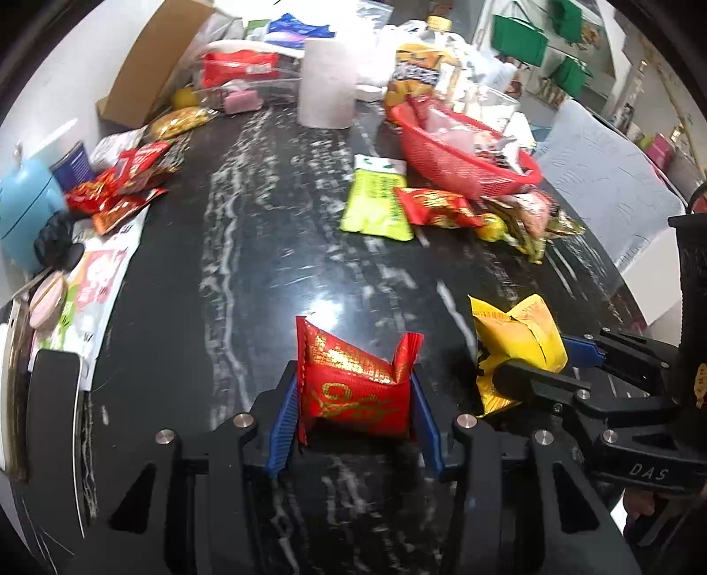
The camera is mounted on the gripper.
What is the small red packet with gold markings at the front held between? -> It is held between the two blue-padded jaws of a black gripper.
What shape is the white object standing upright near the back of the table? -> Roughly a cylinder
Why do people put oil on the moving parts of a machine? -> Oil reduces friction, so the parts move smoothly and wear out more slowly.
Estimate depth: the red snack packet at (349, 367). -> Maybe 9.7cm.
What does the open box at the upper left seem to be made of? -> It seems to be made of brown cardboard.
Looking at this photo, what's the depth of the spot at pixel (437, 161)? -> It's about 22.0cm away.
